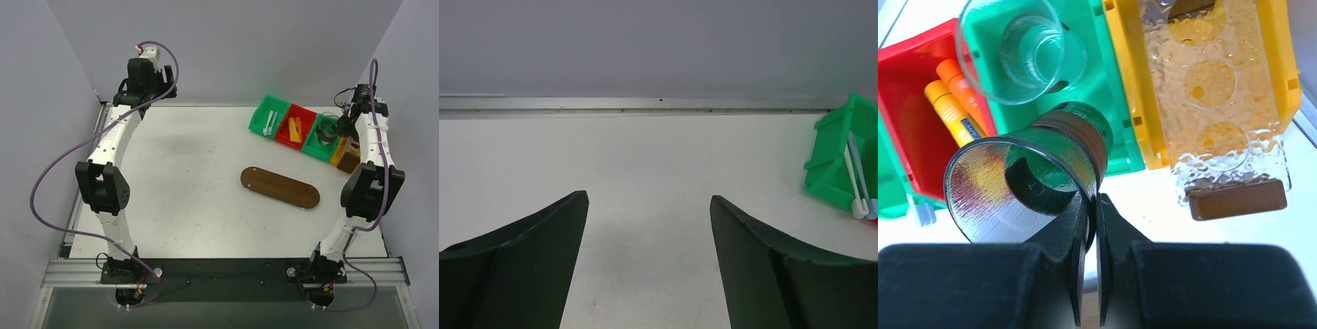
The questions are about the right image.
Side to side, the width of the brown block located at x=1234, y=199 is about 2.0 centimetres.
